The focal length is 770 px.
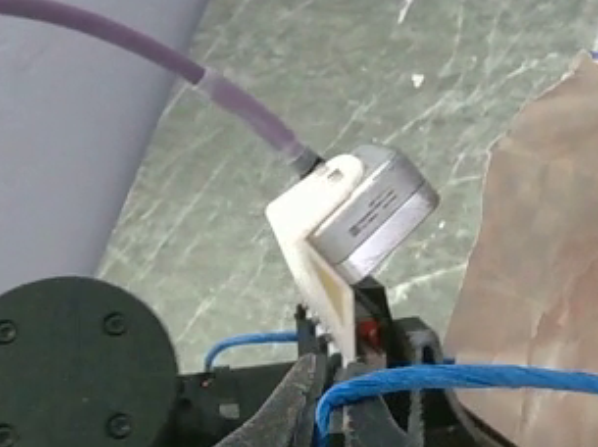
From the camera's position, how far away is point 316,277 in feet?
0.805

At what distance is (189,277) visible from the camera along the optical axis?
773mm

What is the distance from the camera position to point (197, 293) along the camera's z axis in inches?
29.82

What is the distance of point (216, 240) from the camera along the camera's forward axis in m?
0.762

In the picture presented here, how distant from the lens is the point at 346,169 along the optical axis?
0.245 metres

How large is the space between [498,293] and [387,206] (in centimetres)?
13.5

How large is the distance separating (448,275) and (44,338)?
0.425 metres

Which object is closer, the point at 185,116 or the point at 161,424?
the point at 161,424

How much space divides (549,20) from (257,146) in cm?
30.0

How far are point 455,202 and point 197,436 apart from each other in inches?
15.37

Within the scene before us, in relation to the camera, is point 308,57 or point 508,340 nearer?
point 508,340

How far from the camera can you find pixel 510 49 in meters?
0.605

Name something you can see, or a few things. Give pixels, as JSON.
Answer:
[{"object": "blue cord handle", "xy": [546, 385]}]

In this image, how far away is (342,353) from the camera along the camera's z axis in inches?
10.21

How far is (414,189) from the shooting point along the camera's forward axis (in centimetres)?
24.7

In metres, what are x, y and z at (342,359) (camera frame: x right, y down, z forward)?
(0.015, 0.046, 0.259)

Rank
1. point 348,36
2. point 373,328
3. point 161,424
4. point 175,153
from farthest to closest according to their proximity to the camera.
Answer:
point 175,153, point 348,36, point 373,328, point 161,424

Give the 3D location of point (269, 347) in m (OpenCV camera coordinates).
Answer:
(-0.025, 0.110, 0.679)
